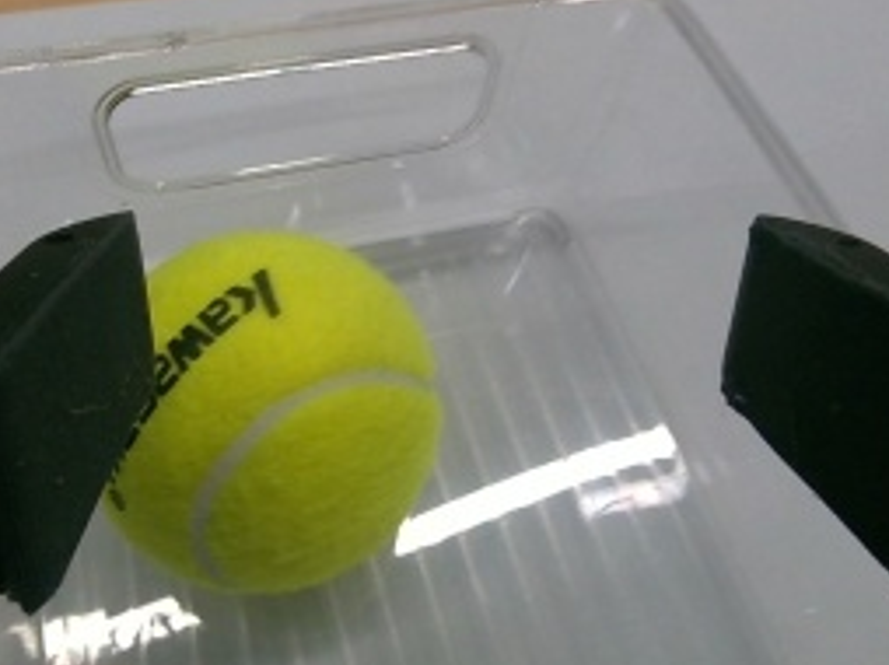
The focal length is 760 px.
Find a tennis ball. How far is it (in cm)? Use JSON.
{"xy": [274, 467], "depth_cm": 12.3}
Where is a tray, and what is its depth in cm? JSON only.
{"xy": [425, 106], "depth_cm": 23.8}
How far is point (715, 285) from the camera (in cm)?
21.0
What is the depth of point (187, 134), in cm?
22.3
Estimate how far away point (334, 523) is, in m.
0.13
